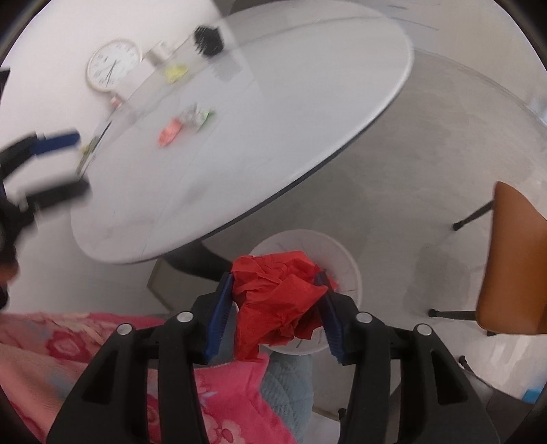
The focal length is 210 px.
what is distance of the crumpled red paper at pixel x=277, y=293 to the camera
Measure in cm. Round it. 9 centimeters
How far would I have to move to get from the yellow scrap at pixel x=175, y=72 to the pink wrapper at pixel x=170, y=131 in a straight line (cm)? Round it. 30 centimeters
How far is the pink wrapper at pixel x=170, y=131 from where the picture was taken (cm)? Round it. 30 centimeters
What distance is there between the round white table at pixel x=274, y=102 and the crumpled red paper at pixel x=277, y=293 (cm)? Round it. 26 centimeters
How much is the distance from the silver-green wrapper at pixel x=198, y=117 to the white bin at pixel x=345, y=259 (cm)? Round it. 36 centimeters
